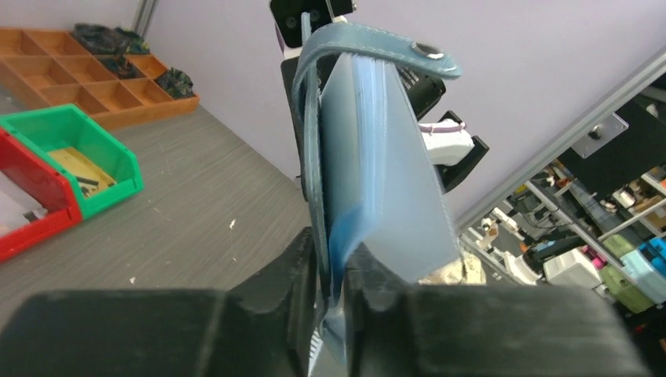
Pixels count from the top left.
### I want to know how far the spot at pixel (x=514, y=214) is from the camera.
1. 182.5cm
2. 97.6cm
2.

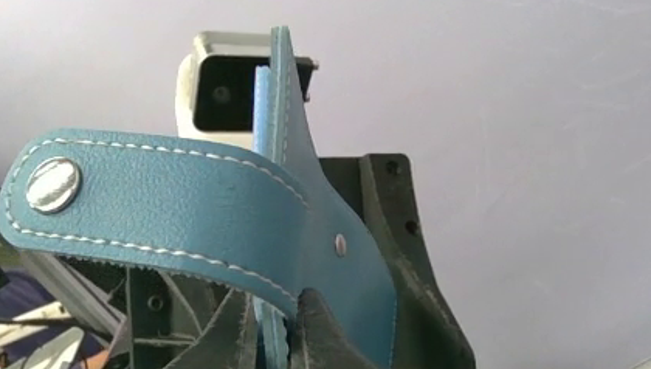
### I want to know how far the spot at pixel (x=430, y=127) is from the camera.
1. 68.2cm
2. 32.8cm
1.

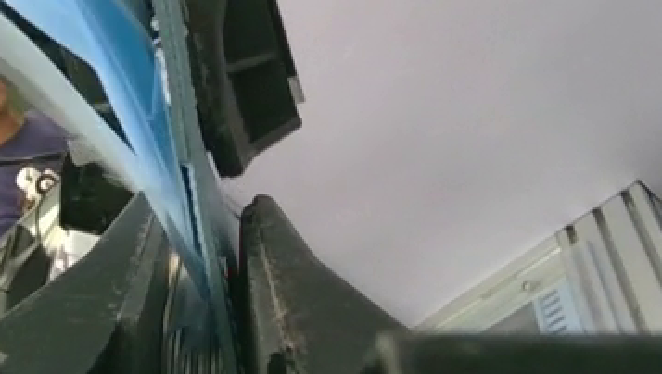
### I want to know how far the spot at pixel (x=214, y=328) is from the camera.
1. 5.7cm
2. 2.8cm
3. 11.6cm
3.

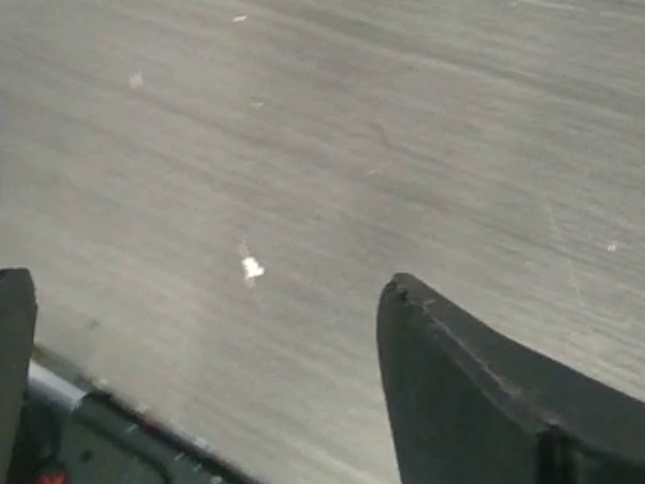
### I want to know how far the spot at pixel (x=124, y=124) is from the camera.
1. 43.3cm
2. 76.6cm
1.

